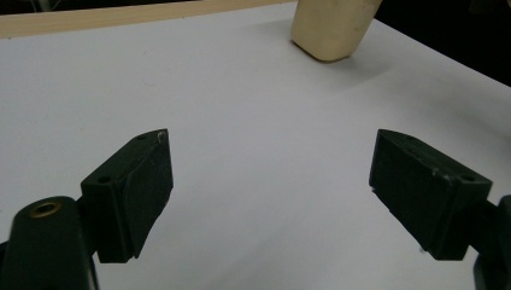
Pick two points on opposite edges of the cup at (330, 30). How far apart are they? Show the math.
Real size ≈ 10.2 cm
Opposite edges: (291, 30), (365, 30)
Size in pixels = 365 - 291 = 74 px
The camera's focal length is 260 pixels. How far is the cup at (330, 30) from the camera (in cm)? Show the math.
Depth = focal length · real size / size in pixels = 260 · 10.2 / 74 = 35.8 cm
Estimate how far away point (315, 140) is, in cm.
25.7
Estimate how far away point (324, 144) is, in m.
0.26
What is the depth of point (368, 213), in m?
0.21
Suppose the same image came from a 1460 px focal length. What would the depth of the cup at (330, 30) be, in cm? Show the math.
Depth = focal length · real size / size in pixels = 1460 · 10.2 / 74 = 201.2 cm
